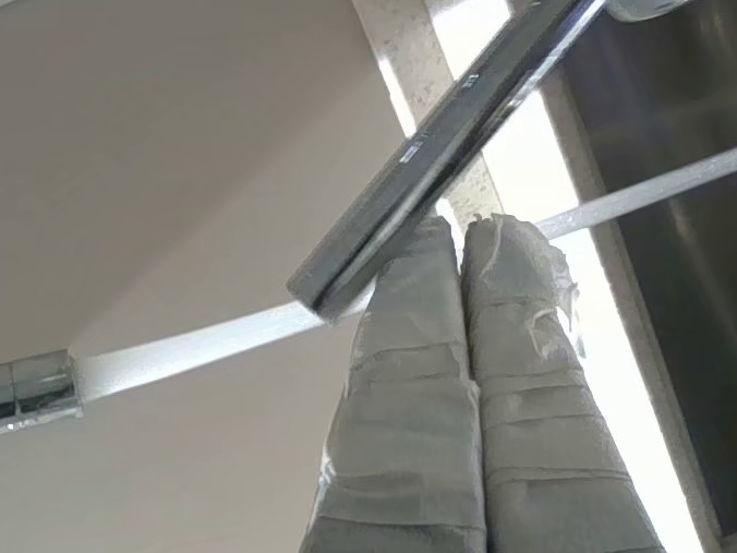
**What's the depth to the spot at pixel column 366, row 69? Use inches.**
20.0 in

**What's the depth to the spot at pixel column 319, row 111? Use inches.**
20.2 in

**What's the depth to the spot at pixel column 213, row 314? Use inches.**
21.2 in

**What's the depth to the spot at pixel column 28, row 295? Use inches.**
20.5 in

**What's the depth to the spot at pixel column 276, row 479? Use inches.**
22.4 in

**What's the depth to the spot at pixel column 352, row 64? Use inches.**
20.0 in

